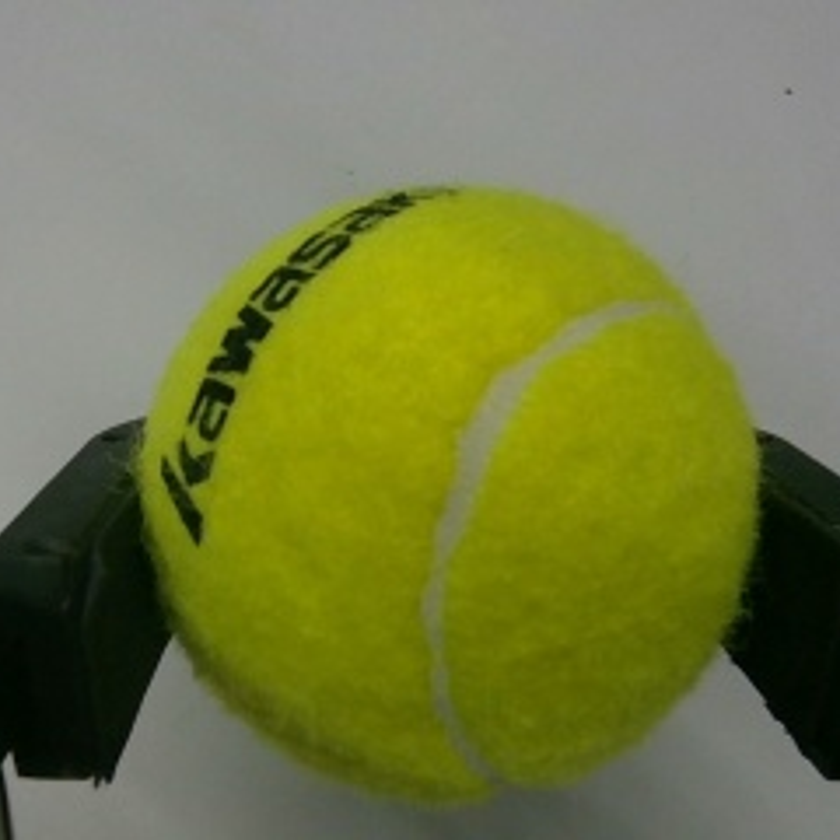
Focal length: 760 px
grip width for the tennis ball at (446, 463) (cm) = 6
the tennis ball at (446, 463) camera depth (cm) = 6
